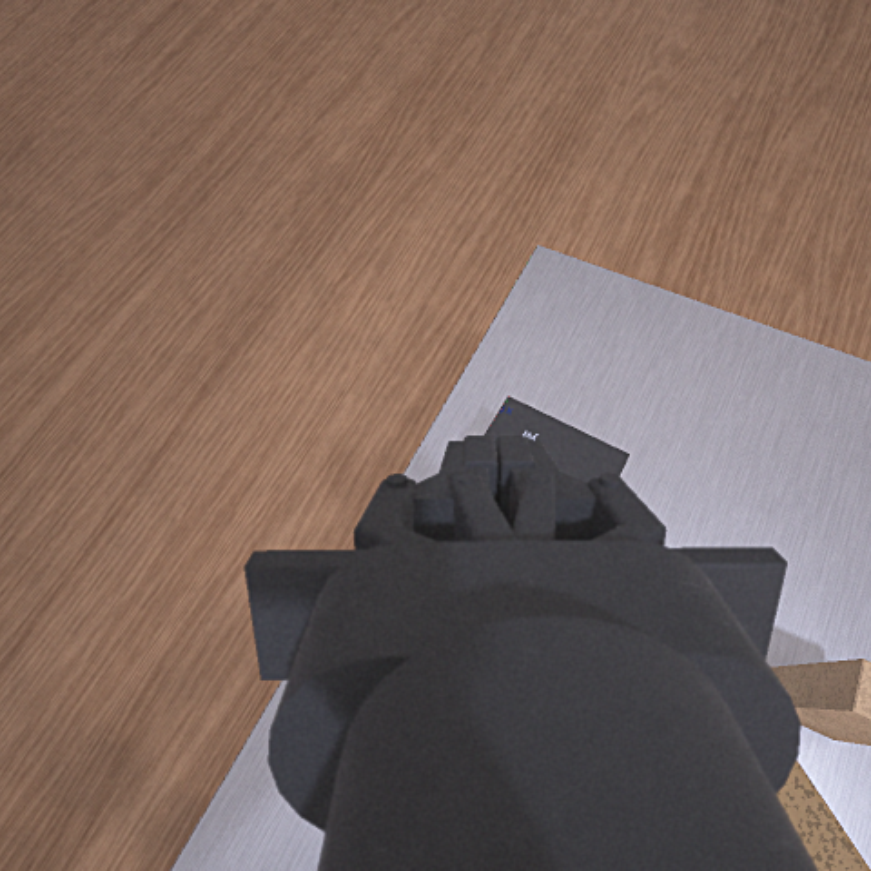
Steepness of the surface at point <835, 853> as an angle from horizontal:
0°
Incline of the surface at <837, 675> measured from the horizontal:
90°
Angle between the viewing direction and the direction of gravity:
25°
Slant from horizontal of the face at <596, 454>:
0°
